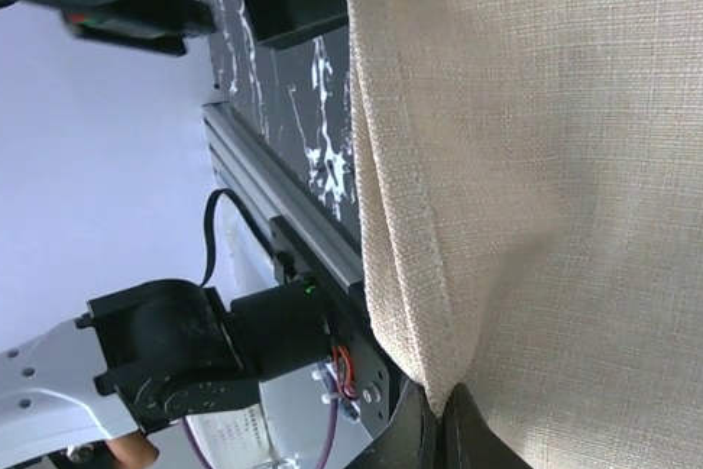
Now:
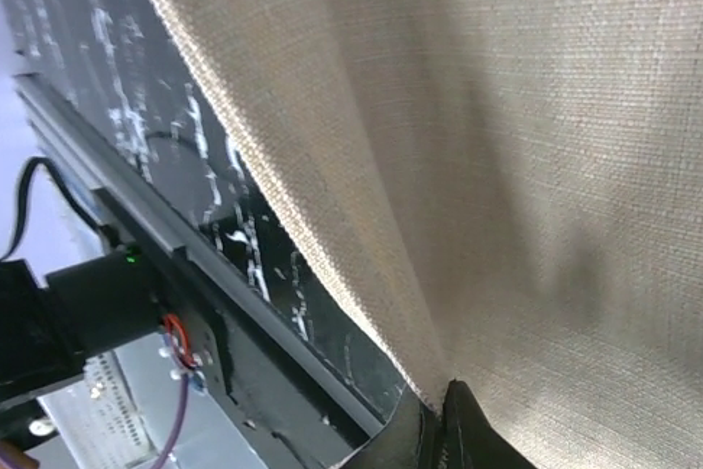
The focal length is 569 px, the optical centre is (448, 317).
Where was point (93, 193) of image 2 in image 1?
[270, 221]
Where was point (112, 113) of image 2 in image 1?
[310, 152]
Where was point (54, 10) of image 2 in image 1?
[265, 55]
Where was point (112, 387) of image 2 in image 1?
hidden
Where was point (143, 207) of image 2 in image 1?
[322, 240]
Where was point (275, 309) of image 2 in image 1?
hidden
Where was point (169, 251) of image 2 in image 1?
[346, 285]
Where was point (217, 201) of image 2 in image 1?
hidden
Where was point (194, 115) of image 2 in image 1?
hidden
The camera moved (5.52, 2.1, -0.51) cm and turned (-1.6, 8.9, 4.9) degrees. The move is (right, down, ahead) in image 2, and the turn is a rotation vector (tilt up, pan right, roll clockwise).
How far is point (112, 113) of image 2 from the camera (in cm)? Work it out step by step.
In image 1: (310, 152)
Lens distortion: small
Without the rotation = (310, 152) rotated by (1.6, -8.9, -4.9) degrees = (195, 142)
Disparity in x = 195 − 112 = 83 px
Pixels from centre = 195 − 448 = -253 px
Depth = (focal length × move right − pixels from centre × move ahead) ÷ disparity = (569 × 5.52 − (-253) × (-0.51)) ÷ 83 = (3140.88 − 129.03) ÷ 83 = 3011.85 ÷ 83 = 36.3 cm
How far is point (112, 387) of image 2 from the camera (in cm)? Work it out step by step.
In image 1: hidden, so can't triangulate
Estimated depth ≈ 81.1 cm
